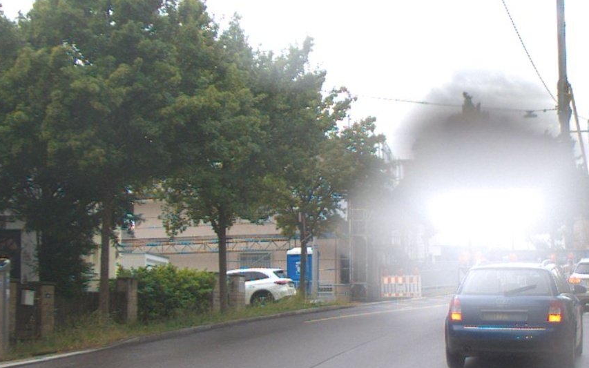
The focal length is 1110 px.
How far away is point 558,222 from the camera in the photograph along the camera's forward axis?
61.3 meters

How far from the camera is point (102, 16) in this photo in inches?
835

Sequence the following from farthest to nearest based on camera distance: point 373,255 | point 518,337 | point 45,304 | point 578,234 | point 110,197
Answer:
point 578,234 > point 373,255 > point 45,304 > point 110,197 > point 518,337

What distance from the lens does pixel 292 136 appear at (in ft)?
95.6

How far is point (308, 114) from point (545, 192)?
30119mm

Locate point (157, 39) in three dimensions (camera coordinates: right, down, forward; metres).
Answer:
(-2.60, -2.62, 21.62)

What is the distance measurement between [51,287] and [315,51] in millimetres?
9159

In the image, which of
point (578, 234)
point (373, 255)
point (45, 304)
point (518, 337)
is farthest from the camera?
point (578, 234)

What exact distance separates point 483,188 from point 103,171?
31.2 m

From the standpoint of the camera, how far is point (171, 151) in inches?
888

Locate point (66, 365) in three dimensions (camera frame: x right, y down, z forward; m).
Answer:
(-3.38, 2.58, 16.71)

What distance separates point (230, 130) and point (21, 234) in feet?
29.5

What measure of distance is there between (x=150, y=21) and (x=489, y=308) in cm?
1031

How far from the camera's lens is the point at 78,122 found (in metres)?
24.0

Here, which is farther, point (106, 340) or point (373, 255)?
point (373, 255)

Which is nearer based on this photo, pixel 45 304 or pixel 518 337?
pixel 518 337

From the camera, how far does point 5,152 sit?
20786 mm

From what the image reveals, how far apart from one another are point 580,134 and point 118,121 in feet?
161

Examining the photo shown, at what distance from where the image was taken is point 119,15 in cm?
2131

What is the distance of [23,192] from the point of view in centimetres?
2432

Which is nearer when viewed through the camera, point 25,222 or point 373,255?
point 25,222

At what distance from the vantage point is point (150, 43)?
67.9 ft

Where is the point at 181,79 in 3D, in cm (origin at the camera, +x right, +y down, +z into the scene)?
(-205, -180, 2059)
